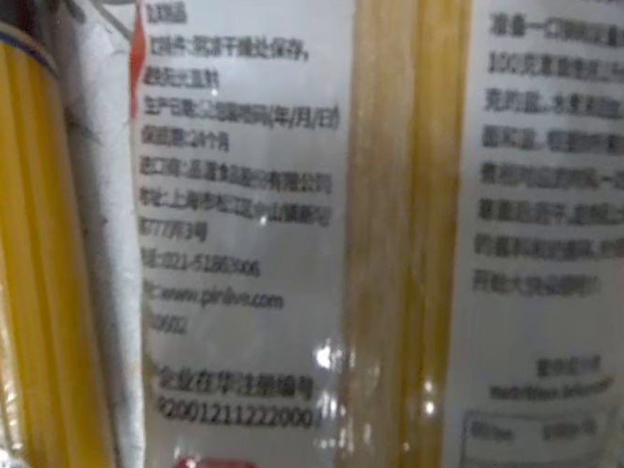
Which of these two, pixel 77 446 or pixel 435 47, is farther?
pixel 77 446

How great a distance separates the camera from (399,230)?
0.087 m

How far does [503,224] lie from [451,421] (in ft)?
0.088

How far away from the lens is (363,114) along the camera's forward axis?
0.280 ft

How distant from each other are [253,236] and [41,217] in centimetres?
4.4

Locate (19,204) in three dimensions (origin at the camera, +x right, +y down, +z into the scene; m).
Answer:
(-0.050, -0.005, 0.112)

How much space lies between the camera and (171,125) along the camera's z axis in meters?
0.094

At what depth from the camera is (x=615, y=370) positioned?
0.301 feet

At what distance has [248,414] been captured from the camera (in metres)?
0.097

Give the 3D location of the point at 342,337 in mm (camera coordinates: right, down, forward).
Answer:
(5, 14, 92)

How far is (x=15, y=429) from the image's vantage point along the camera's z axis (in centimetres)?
11.6

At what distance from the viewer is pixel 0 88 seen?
0.355 ft

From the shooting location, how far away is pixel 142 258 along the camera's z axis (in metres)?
0.099

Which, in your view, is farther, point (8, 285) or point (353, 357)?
point (8, 285)

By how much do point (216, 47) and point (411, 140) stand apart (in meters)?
0.031

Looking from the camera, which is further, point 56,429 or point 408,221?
point 56,429

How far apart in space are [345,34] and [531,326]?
0.149 feet

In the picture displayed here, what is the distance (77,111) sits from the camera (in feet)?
0.398

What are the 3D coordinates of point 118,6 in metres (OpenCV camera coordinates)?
(-0.036, -0.040, 0.117)

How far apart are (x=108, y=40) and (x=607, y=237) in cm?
9.3

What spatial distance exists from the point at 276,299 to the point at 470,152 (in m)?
0.034
